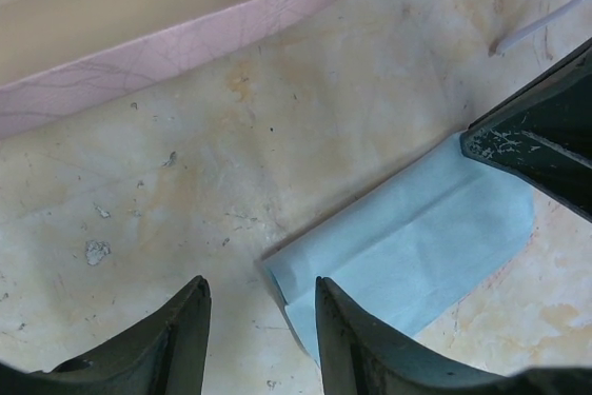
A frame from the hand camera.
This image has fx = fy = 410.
Relative to my fingertips, how far to the side is the light-blue cloth at x=417, y=242?
=> For the fingers to line up with the light-blue cloth at x=417, y=242, the hand should shift 7.1 cm to the right.
Report the distance the light-blue cloth at x=417, y=242 lies ahead of the fingertips along the gripper's heading.
=> Ignoring sideways offset, the light-blue cloth at x=417, y=242 is ahead of the fingertips along the gripper's axis by 3.9 cm.
